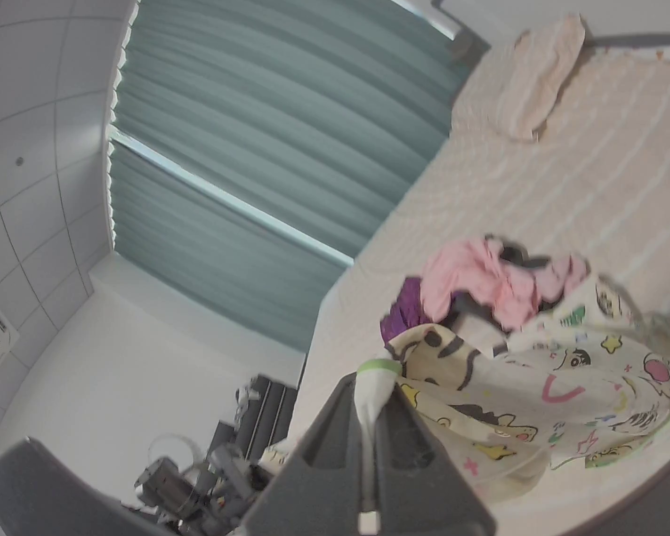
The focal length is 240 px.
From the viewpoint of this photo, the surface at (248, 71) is 123 centimetres away.
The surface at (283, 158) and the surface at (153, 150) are 120 centimetres apart.
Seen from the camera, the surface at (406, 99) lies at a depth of 123 centimetres.
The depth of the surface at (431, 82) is 114 centimetres.
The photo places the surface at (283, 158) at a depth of 158 centimetres.
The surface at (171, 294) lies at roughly 267 centimetres from the camera.
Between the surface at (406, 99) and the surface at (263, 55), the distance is 95 centimetres.
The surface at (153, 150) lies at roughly 165 centimetres from the camera.
